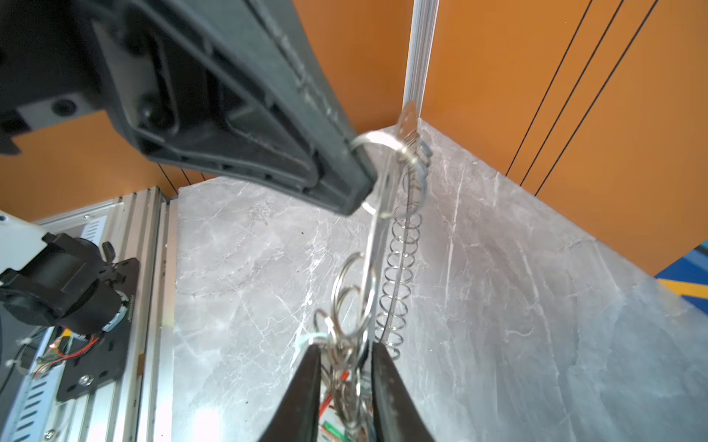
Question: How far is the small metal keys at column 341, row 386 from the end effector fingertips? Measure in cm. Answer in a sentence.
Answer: The distance separating the small metal keys at column 341, row 386 from the fingertips is 1.2 centimeters.

